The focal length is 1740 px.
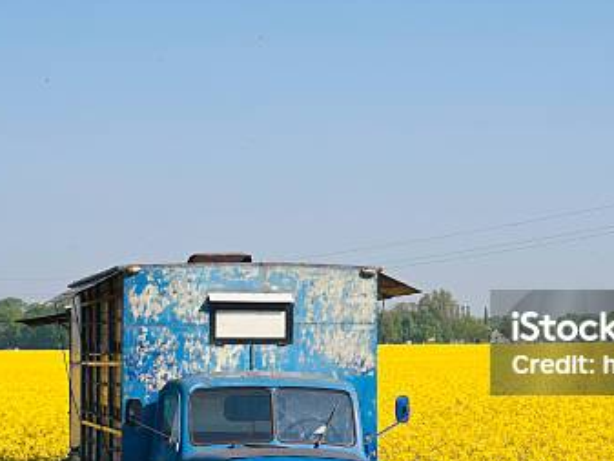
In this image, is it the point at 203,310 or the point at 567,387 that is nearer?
the point at 203,310

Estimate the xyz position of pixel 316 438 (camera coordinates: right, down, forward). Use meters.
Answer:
(0.08, 1.90, 16.02)

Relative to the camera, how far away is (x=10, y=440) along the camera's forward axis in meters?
32.6

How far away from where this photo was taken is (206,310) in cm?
1840

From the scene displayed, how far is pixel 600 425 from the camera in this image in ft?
121

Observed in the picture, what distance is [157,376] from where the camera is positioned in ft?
59.9

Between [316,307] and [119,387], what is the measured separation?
229 cm

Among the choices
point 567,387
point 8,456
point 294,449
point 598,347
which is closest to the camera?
point 294,449

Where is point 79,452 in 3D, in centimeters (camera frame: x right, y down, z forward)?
(-287, 281, 2222)

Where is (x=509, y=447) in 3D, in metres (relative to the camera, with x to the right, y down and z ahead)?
(3.66, 3.92, 31.46)

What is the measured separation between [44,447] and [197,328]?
1342 centimetres

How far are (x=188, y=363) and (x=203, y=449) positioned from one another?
219 cm

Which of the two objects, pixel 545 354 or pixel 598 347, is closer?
pixel 545 354

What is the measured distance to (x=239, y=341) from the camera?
18.4 m

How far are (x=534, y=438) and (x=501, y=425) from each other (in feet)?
11.8

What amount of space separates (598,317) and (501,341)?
10.7 metres

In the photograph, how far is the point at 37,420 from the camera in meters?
37.6

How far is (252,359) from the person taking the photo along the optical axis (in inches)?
720

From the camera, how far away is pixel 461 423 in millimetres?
37610

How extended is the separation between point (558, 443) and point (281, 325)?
14.5m

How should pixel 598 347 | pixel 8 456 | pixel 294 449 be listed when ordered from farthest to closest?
pixel 598 347, pixel 8 456, pixel 294 449

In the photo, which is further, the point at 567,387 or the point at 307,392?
the point at 567,387

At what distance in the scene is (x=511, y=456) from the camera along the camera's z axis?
29136mm
